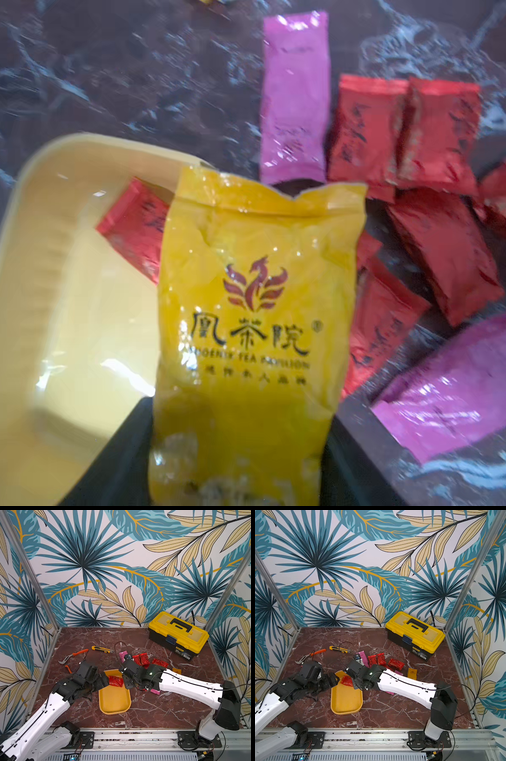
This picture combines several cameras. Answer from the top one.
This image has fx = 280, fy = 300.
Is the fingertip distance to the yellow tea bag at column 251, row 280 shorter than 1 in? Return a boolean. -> False
